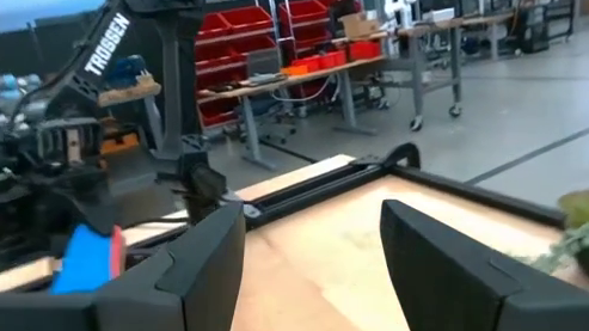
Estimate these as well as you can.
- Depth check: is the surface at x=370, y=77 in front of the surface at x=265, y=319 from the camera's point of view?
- no
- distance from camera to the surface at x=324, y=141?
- 3.69m
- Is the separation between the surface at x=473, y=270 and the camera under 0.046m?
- no
